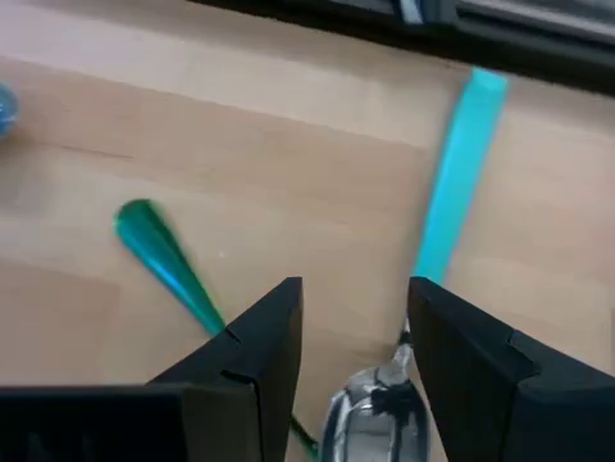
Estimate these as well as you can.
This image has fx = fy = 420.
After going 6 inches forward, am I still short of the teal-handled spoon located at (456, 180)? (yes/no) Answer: No.
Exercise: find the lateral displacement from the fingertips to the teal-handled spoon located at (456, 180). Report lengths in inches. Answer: 1.9 inches to the right.
